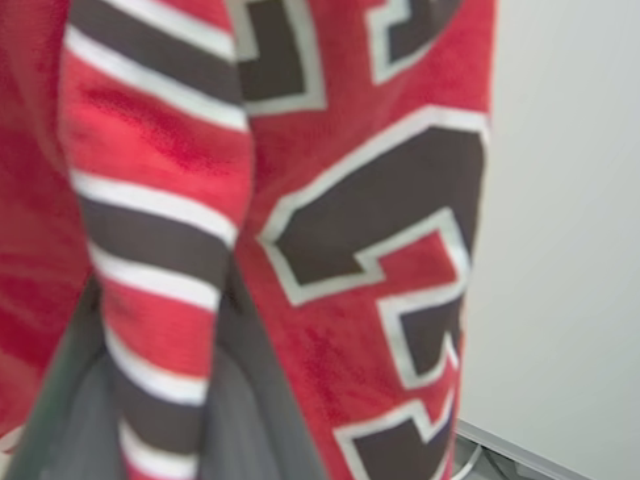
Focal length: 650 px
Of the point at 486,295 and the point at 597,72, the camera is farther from the point at 486,295.
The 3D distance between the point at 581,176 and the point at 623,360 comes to 0.189 m.
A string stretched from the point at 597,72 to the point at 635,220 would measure 0.138 m.
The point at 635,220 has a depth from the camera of 0.644 m.
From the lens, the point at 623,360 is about 0.702 m away.
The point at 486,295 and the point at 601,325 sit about 0.104 m from each other.
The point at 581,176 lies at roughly 0.646 m from the camera.
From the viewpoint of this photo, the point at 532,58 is 0.618 m away.
